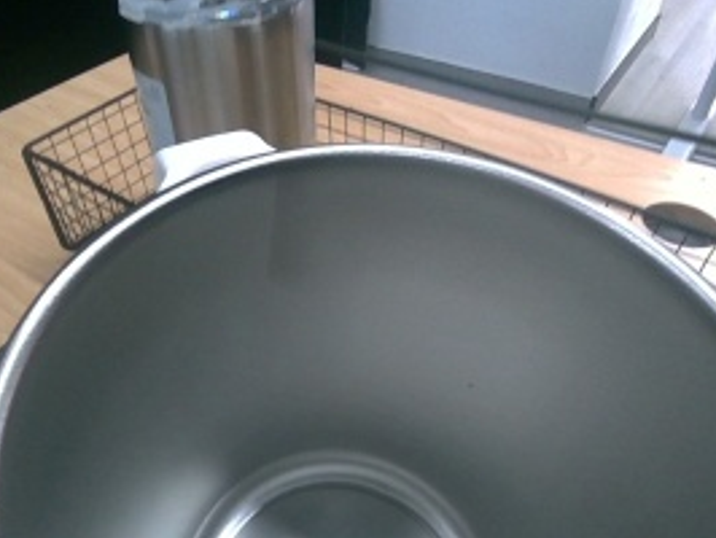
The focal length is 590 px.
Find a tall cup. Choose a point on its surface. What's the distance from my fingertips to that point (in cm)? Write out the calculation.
Where the fingertips would meet: pixel (362, 337), depth ≈ 11.2 cm
Tall cup: pixel (219, 33), depth ≈ 24.1 cm
Ahead = object depth − fingertip depth = 24.1 − 11.2 = 12.9 cm
Right of the fingertips ≈ -4.9 cm
Down from the fingertips ≈ -11.8 cm
Straight-line distance = √(ahead² + right² + down²) = √(12.9² + (-4.9)² + (-11.8)²) = 18.2 cm
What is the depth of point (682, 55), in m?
2.014
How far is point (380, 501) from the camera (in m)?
0.108
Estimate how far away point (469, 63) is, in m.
1.843
